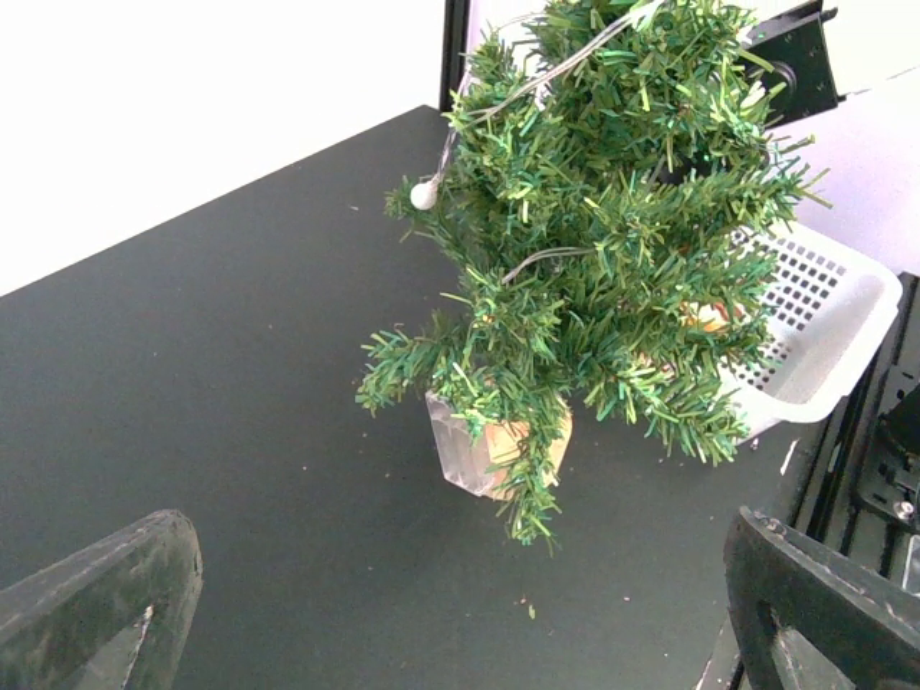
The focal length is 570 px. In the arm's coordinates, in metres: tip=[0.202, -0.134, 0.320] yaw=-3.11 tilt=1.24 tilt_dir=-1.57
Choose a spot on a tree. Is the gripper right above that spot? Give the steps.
Tree: pixel (595, 212)
Spot straight below the gripper: below the picture
Gap right in the picture ≈ 0.052 m
Gap up in the picture ≈ 0.147 m
Picture right, in the arm's axes = (cos(yaw), sin(yaw)) = (cos(-3.11), sin(-3.11)) = (-1.000, -0.032)
Picture up, in the arm's axes = (-sin(yaw), cos(yaw)) = (0.032, -1.000)
Move = gap right × picture right + gap up × picture up = 0.052 × (-1.000, -0.032) + 0.147 × (0.032, -1.000) = (-0.047, -0.149) m
Goal = tip + move = (0.202, -0.134) + (-0.047, -0.149) = (0.155, -0.283) m
Length of the move = √((-0.047)² + (-0.149)²) = 0.156 m
Lined up (within 0.02 m)? 0.156 ≥ 0.02, so no
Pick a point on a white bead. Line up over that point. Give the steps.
White bead: pixel (423, 194)
Spot straight below the gripper: below the picture
Gap right in the picture ≈ -0.020 m
Gap up in the picture ≈ 0.256 m
Picture right, in the arm's axes = (cos(yaw), sin(yaw)) = (cos(-3.11), sin(-3.11)) = (-1.000, -0.032)
Picture up, in the arm's axes = (-sin(yaw), cos(yaw)) = (0.032, -1.000)
Move = gap right × picture right + gap up × picture up = -0.020 × (-1.000, -0.032) + 0.256 × (0.032, -1.000) = (0.028, -0.255) m
Goal = tip + move = (0.202, -0.134) + (0.028, -0.255) = (0.230, -0.389) m
Length of the move = √(0.028² + (-0.255)²) = 0.257 m
Already lined up (within 0.02 m)? 0.257 ≥ 0.02, so no
